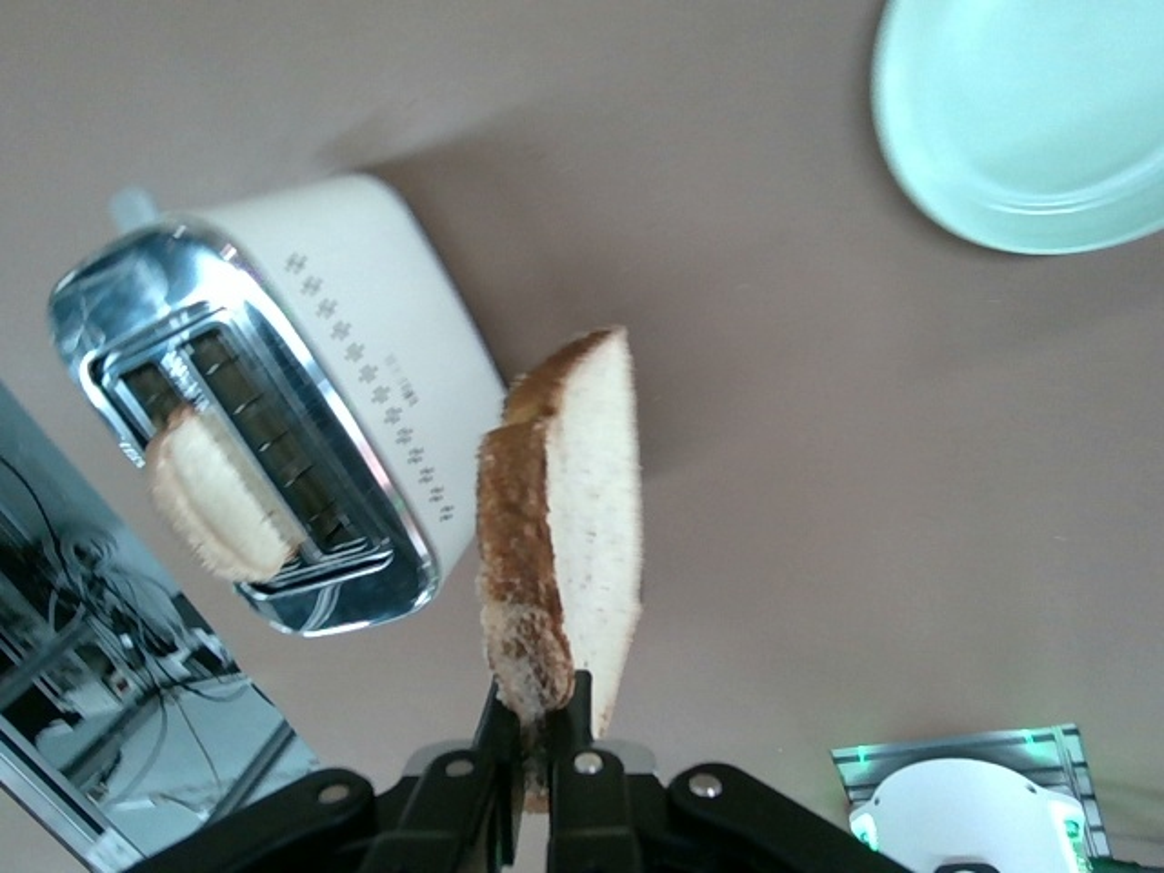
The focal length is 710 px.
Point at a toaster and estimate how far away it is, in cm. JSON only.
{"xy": [297, 313], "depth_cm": 34.7}
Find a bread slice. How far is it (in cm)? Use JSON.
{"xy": [211, 491], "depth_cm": 36.9}
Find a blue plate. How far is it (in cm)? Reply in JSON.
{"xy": [1021, 108], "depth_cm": 37.1}
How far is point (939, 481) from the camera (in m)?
0.486
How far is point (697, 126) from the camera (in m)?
0.419
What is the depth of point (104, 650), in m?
1.954
